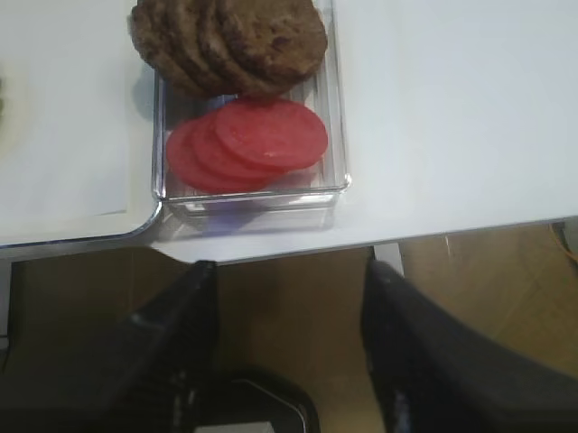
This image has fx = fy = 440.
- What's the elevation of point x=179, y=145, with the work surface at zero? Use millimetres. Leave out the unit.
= 42
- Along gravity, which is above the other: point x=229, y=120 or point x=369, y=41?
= point x=229, y=120
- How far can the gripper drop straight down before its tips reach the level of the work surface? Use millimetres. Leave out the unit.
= 202
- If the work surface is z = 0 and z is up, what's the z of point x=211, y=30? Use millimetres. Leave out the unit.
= 64
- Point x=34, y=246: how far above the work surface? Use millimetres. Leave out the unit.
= 23
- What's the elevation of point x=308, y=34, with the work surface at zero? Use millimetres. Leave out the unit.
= 31
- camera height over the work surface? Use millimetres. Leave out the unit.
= 327
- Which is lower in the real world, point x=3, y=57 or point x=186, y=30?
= point x=3, y=57
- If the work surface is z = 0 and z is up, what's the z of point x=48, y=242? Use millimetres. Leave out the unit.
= 25
